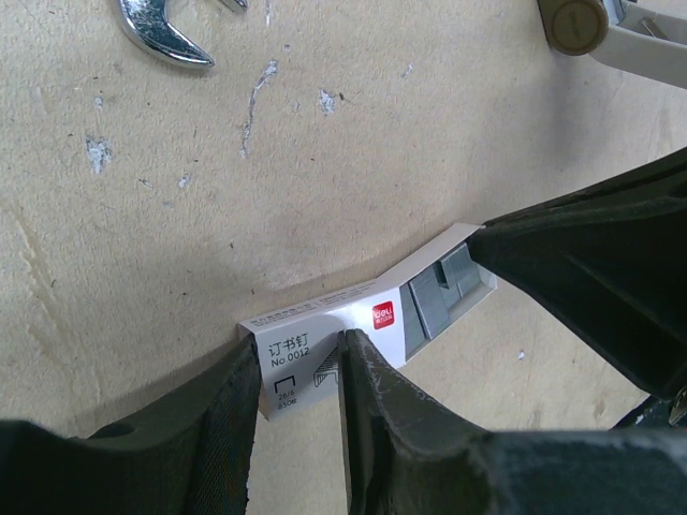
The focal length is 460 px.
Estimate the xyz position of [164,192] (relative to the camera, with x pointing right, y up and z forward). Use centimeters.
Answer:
(-5.0, 1.8, 12.6)

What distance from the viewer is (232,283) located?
0.142 metres

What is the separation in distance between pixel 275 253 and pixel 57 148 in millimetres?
66

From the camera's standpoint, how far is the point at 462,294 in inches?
7.23

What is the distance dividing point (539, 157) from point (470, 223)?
0.053m

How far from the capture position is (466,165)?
19.2 cm

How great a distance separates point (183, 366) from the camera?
13.7 centimetres

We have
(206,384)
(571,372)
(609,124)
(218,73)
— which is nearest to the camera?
(206,384)

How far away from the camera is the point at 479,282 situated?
0.626ft

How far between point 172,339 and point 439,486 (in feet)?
0.352

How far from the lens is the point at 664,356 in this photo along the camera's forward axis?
5.51 inches

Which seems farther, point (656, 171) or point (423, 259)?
point (423, 259)

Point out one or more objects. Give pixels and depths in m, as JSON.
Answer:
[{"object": "small white staple box", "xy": [320, 323], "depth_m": 0.145}]

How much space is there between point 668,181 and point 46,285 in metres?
0.165

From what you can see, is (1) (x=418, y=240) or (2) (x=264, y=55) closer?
(2) (x=264, y=55)

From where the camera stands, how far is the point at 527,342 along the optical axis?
0.239 meters

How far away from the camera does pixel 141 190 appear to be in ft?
0.402

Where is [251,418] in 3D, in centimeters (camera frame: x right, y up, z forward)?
(-2.3, -4.0, 11.3)
